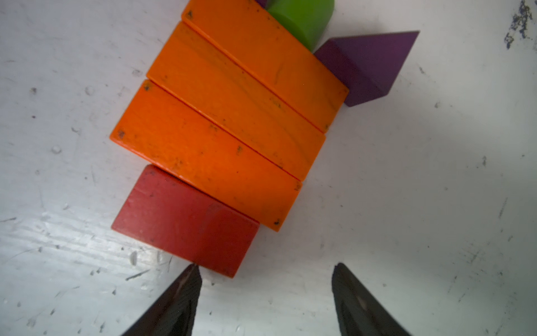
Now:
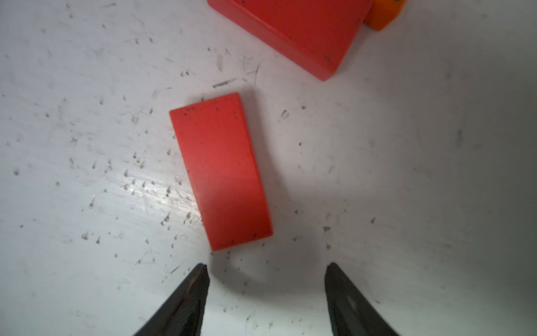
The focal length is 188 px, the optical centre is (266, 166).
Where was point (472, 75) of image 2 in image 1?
[337, 243]
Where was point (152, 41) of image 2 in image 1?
[58, 248]
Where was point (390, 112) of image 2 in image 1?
[283, 277]
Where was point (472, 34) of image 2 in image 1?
[335, 218]
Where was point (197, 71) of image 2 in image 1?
[108, 269]
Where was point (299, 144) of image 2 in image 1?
[210, 313]
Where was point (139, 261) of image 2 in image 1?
out of view
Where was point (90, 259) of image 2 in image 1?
out of view
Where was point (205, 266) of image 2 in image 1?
on the gripper
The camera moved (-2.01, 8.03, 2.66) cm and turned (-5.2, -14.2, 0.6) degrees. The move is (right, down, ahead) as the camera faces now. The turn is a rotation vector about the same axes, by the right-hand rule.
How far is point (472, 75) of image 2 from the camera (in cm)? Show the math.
Match in image 1: (337, 243)
Lens distortion: small, but non-square pixels can throw off triangulation
Depth by eye ~ 9.3 cm
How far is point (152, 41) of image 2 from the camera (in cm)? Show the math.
Match in image 1: (58, 248)
Lens distortion: small, but non-square pixels can throw off triangulation
Depth by eye ~ 8.5 cm
